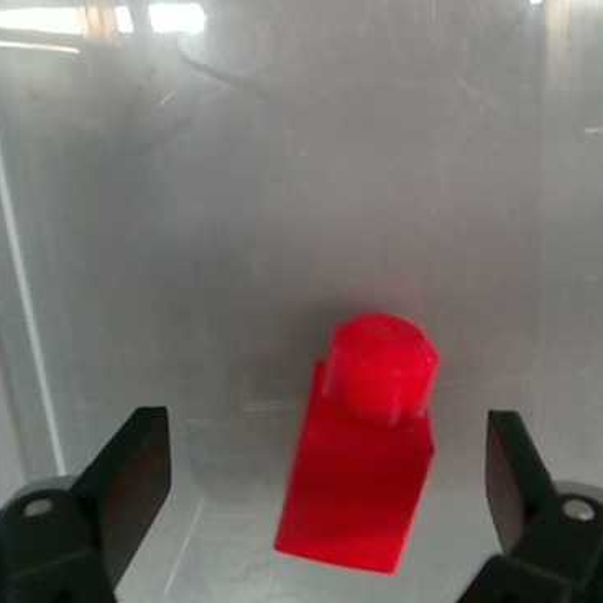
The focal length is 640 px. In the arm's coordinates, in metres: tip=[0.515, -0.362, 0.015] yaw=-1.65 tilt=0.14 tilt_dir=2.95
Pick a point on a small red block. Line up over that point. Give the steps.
Small red block: at (359, 470)
Where the gripper would land: (326, 456)
Gap right in the picture ≈ 0.008 m
Gap up in the picture ≈ 0.009 m (measured parallel to the ground, though from here the point appears below the landing spot)
Picture right, in the arm's axes = (cos(yaw), sin(yaw)) = (cos(-1.65), sin(-1.65)) = (-0.079, -0.997)
Picture up, in the arm's axes = (-sin(yaw), cos(yaw)) = (0.997, -0.079)
Move = gap right × picture right + gap up × picture up = 0.008 × (-0.079, -0.997) + 0.009 × (0.997, -0.079) = (0.008, -0.009) m
Target = tip + move = (0.515, -0.362) + (0.008, -0.009) = (0.523, -0.371) m
Length of the move = √(0.008² + (-0.009)²) = 0.012 m
Already lined up (within 0.02 m)? 0.012 < 0.02, so yes
